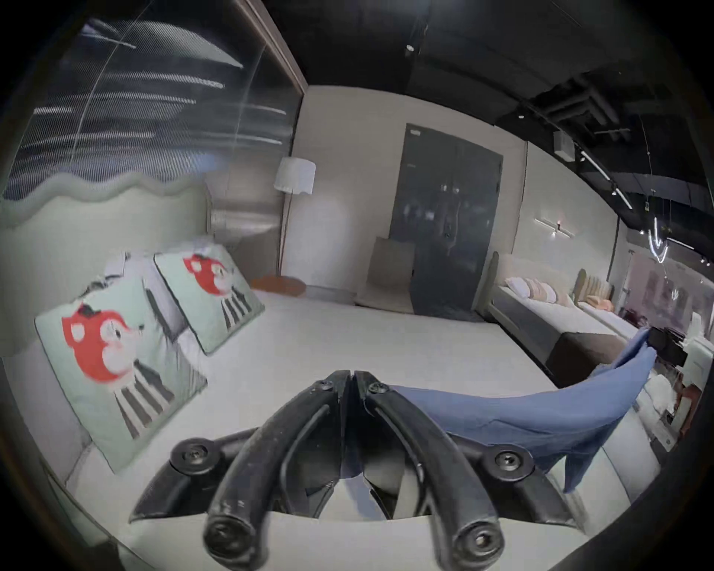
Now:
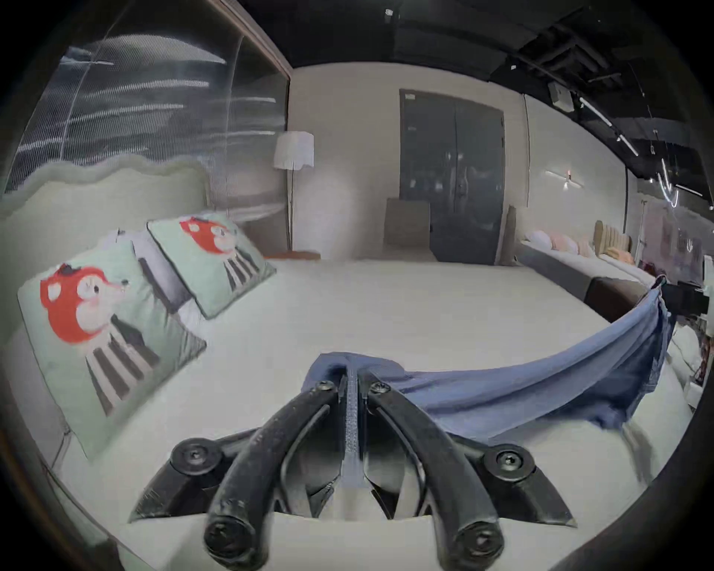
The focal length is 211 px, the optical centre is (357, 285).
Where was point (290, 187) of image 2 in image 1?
[287, 206]
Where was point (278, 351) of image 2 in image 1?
[267, 394]
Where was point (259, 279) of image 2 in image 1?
[250, 317]
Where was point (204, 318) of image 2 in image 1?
[203, 354]
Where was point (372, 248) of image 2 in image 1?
[356, 276]
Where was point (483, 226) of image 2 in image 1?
[467, 265]
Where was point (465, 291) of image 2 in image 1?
[426, 349]
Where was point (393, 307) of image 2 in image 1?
[360, 362]
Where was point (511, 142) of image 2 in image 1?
[506, 188]
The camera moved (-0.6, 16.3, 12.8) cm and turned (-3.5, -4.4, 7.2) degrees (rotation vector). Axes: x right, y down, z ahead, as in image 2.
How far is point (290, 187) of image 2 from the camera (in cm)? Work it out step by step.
Match in image 1: (287, 206)
Lens distortion: too large to triangulate
Estimated depth ≈ 230.0 cm
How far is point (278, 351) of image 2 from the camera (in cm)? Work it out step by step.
Match in image 1: (267, 394)
Lens distortion: too large to triangulate
Estimated depth ≈ 43.1 cm
